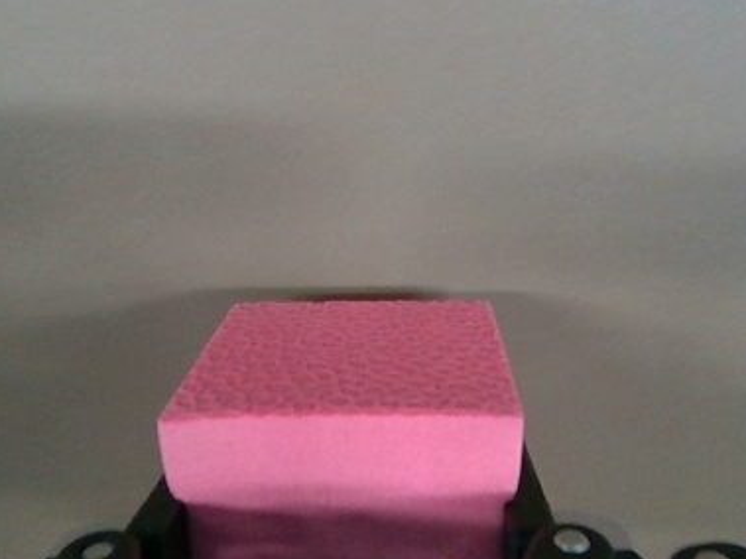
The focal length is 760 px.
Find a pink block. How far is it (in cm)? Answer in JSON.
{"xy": [343, 439], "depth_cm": 12.4}
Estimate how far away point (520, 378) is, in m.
0.212
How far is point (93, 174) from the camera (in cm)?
19.3
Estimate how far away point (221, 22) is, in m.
0.186
